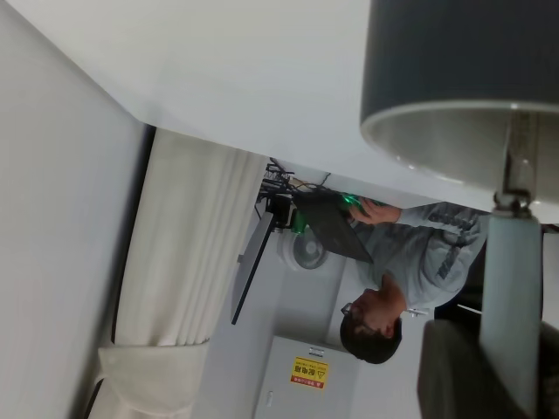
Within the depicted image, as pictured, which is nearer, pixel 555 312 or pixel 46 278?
pixel 46 278

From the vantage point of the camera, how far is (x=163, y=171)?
0.759m

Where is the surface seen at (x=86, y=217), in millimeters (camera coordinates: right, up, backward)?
(-223, -4, -629)

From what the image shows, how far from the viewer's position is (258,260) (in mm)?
1663

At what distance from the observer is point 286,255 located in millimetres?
2557

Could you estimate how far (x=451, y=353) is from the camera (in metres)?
0.105

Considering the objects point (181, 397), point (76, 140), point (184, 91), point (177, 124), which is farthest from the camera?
point (181, 397)

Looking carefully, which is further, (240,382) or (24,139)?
(240,382)

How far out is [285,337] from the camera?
2644 millimetres

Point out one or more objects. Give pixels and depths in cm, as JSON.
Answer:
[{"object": "person", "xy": [410, 262], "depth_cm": 174.2}, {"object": "cup", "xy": [453, 69], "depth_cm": 7.9}]

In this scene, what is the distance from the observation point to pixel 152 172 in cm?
76.2

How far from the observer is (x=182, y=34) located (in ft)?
1.136

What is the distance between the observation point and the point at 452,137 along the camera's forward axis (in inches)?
5.31

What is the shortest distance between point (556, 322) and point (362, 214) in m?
1.572

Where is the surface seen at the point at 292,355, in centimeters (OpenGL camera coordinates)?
(8.4, -70.5, -264.5)

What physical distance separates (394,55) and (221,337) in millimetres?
2668

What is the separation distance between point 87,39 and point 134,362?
502mm

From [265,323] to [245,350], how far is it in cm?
16.8
